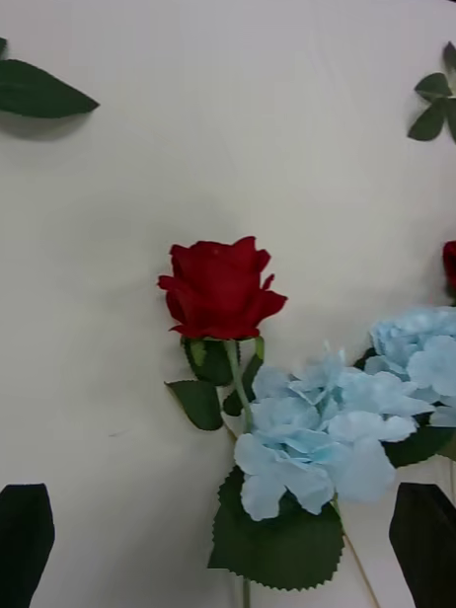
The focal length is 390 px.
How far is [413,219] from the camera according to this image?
1.387 ft

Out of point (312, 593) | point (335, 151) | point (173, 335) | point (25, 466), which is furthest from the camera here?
point (335, 151)

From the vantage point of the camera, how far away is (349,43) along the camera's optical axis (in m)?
0.397

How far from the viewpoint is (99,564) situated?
25.1 centimetres

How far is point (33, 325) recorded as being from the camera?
24.3cm

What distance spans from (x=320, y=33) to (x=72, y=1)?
0.771 feet

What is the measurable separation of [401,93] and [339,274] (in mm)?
235

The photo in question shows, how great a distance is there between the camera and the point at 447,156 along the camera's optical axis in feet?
1.513

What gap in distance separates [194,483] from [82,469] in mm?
83

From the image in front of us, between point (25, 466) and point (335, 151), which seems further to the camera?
point (335, 151)

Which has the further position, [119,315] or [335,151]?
[335,151]

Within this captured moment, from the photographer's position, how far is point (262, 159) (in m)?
0.334

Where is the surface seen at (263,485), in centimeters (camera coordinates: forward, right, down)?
(24.6, 2.2, 11.6)

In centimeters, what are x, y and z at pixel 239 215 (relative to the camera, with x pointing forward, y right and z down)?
(32.0, 0.9, -7.3)

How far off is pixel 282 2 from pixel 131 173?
23.8cm

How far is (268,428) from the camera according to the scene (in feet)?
0.862

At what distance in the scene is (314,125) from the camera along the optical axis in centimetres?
36.5

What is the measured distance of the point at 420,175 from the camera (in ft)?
1.426

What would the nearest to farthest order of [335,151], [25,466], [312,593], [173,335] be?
[25,466] → [173,335] → [312,593] → [335,151]

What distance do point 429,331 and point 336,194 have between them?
152 mm

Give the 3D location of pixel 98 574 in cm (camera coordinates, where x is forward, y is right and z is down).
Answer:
(25.0, -8.5, 17.8)

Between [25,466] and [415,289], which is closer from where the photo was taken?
[25,466]

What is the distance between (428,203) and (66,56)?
1.265 feet
